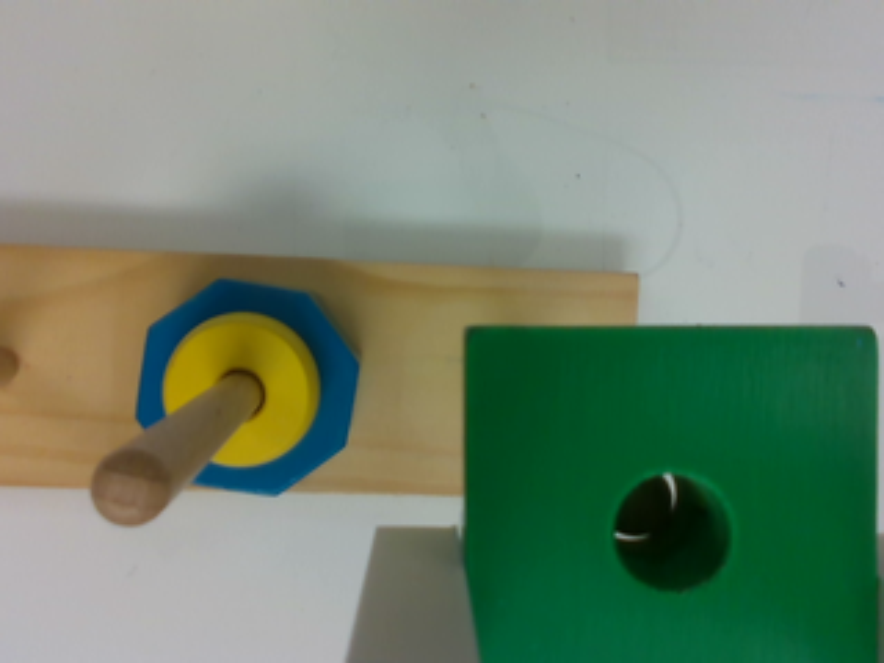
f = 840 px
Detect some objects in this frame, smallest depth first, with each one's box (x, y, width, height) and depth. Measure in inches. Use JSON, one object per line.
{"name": "yellow round disc", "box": [163, 312, 157, 155], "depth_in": 10.2}
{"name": "blue octagonal block", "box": [135, 279, 224, 215], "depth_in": 11.0}
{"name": "wooden peg board", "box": [0, 246, 638, 248], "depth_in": 12.0}

